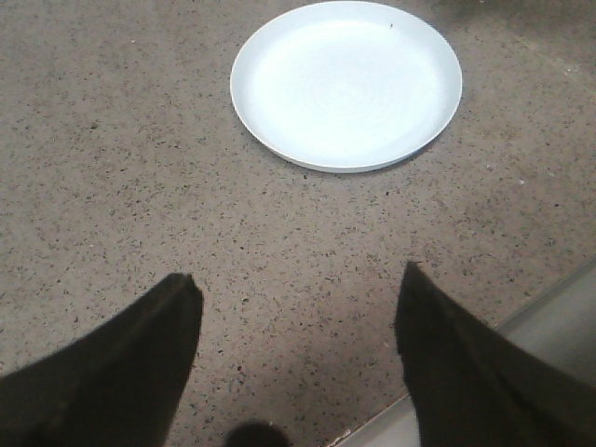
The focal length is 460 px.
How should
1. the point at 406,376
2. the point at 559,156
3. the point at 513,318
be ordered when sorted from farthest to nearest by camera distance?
the point at 559,156 → the point at 513,318 → the point at 406,376

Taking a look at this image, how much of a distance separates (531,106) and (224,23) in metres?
0.282

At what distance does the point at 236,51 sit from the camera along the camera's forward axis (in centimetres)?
41.8

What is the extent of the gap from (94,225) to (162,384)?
0.264 meters

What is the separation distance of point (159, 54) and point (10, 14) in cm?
18.1

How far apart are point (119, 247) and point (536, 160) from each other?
30.7 centimetres

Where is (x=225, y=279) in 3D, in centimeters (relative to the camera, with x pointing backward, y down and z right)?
(-30.4, 5.1, -4.9)

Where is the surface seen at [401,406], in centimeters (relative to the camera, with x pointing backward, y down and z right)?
(-25.6, 11.3, 5.7)

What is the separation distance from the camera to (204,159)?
0.356m

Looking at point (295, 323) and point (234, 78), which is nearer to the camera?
point (295, 323)

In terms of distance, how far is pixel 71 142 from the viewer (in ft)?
1.225

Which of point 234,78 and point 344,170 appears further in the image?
point 234,78

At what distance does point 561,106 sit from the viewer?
14.27 inches

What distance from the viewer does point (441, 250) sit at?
30.5 cm

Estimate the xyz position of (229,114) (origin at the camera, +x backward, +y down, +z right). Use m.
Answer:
(-0.379, -0.074, -0.057)

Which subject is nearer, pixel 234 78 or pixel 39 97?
pixel 234 78

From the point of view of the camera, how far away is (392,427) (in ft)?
0.823

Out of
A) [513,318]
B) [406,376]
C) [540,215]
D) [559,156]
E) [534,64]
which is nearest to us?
[406,376]

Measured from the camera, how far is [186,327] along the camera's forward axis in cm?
10.9

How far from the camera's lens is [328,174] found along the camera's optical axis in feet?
1.121

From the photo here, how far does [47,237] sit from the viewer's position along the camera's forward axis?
328mm

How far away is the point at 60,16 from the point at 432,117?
0.378 meters

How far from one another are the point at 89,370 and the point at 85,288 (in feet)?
0.853
